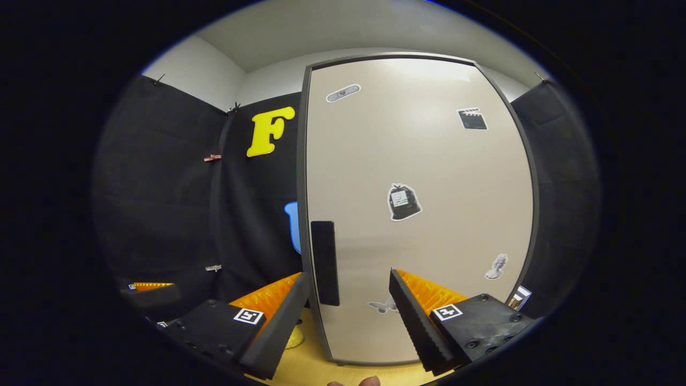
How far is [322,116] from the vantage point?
22.2 cm

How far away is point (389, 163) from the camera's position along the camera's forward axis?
19.9 centimetres

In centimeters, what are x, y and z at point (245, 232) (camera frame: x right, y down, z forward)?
(-43.4, 17.7, 66.0)

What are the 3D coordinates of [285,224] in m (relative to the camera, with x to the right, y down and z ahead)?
(-0.255, 0.137, 0.710)

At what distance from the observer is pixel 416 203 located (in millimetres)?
190

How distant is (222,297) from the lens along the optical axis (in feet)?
1.906

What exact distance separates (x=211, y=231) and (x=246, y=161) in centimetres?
41.7

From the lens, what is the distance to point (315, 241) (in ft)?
0.678

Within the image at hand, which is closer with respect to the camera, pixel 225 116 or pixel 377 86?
pixel 377 86

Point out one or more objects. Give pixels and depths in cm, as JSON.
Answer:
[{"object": "door", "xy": [423, 177], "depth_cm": 18.9}, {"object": "black vertical handle", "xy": [325, 262], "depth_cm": 20.3}]

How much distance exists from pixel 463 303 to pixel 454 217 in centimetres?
13.7

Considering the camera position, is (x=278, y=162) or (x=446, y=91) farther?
(x=278, y=162)

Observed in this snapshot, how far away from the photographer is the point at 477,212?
0.170m

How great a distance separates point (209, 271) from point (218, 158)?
63.9 cm

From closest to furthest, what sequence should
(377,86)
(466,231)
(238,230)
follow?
(466,231) → (377,86) → (238,230)

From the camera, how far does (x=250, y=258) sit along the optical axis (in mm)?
653

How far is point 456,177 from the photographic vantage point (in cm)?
17.9

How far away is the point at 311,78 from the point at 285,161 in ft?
1.841
